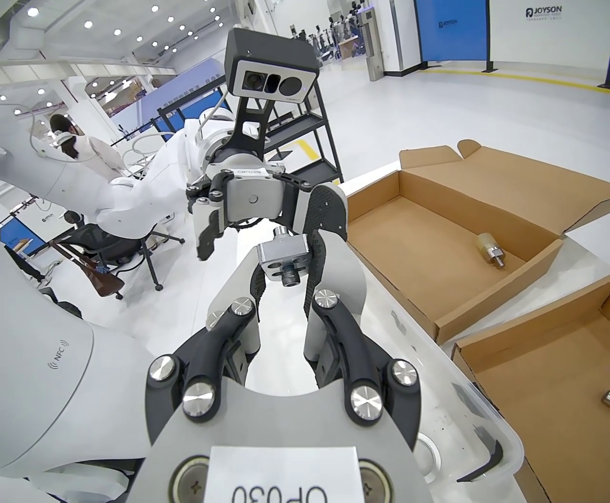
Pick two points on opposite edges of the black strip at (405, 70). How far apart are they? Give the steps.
True size: about 56.4 cm
Endpoints: (385, 75), (423, 67)
Size in the image = sqrt((423 - 385)^2 + (75 - 67)^2) = 39 px
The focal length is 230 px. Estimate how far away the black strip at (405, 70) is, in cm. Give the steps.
Distance from the camera = focal length * true size / size in the image = 230 * 56.4 / 39 = 332.6 cm
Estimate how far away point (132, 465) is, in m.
0.323
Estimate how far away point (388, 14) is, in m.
2.989
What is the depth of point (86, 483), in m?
0.279
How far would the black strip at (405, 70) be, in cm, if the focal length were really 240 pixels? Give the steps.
Distance from the camera = focal length * true size / size in the image = 240 * 56.4 / 39 = 347.1 cm
